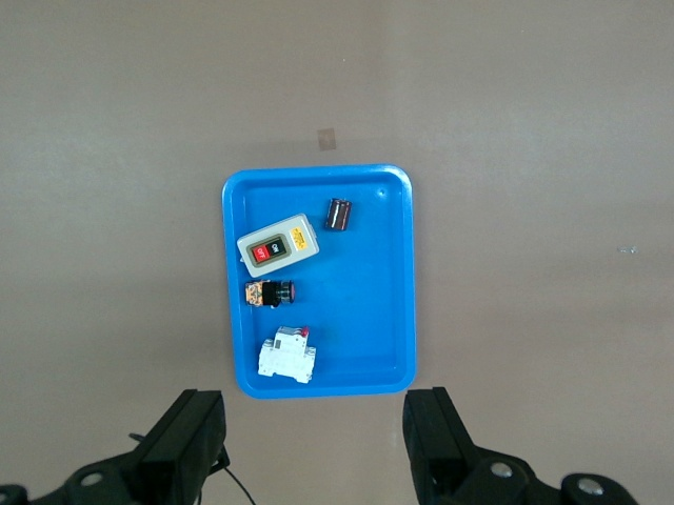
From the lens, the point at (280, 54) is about 56.8 cm away.
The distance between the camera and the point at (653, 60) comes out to 57.6 cm.
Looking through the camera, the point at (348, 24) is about 56.4 cm away.
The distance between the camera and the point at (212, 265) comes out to 60.4 cm.
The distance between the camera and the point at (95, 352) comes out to 61.8 cm.
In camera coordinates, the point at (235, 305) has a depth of 58.0 cm.
